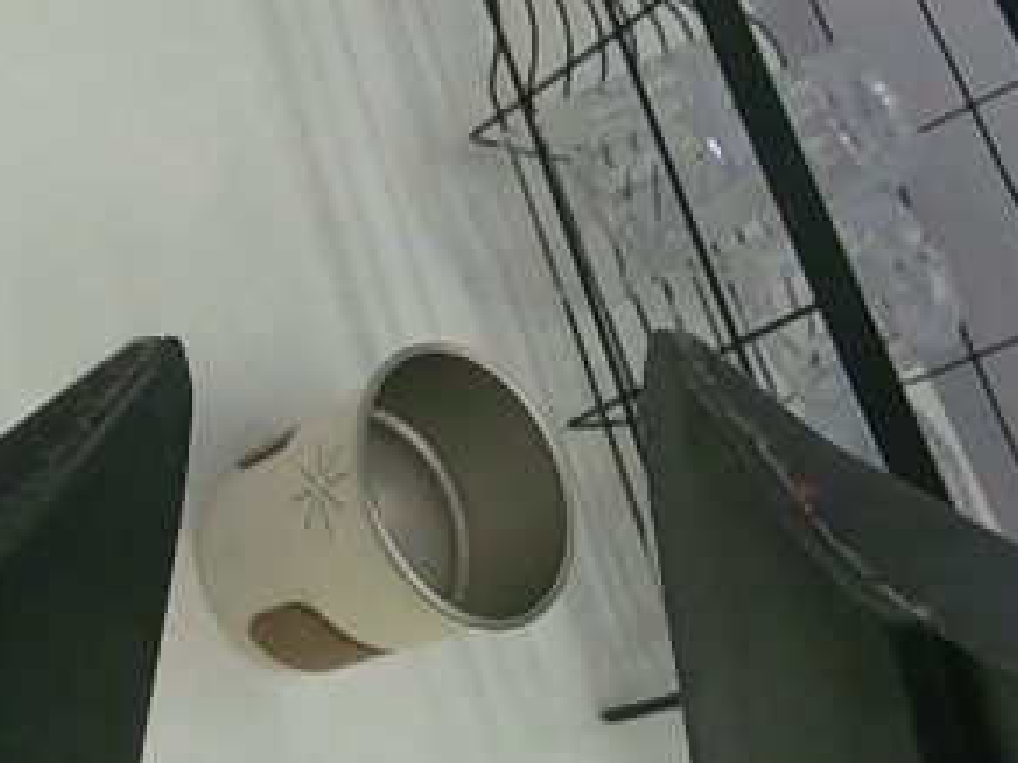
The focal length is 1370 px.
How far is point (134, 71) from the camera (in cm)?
46.1
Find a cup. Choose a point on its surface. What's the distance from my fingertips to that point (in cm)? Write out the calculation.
Where the fingertips would meet: pixel (411, 372), depth ≈ 14.9 cm
Cup: pixel (334, 533), depth ≈ 34.4 cm
Ahead = object depth − fingertip depth = 34.4 − 14.9 = 19.5 cm
Right of the fingertips ≈ -1.8 cm
Down from the fingertips ≈ 6.6 cm
Distance = √(ahead² + right² + down²) = √(19.5² + (-1.8)² + 6.6²) = 20.7 cm
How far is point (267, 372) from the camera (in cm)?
44.0
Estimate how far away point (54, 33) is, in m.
0.446
